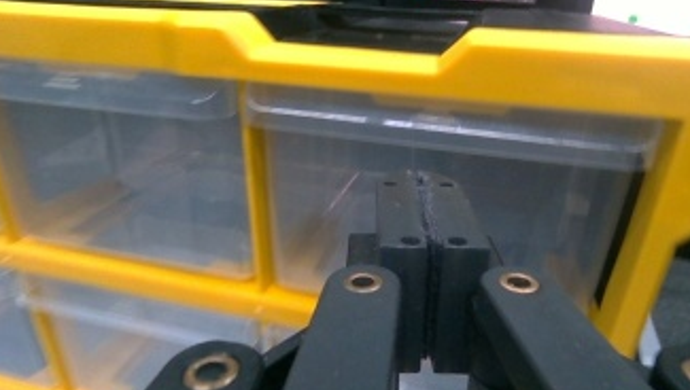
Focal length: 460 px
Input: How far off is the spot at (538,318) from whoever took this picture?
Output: Approx. 2.5 in
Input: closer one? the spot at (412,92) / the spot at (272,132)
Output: The spot at (412,92)
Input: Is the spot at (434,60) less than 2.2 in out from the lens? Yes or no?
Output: No
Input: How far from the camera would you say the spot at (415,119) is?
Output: Approx. 5.0 in
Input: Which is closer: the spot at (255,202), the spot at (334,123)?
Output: The spot at (334,123)
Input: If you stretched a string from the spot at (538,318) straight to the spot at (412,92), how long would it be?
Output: Approx. 2.9 in
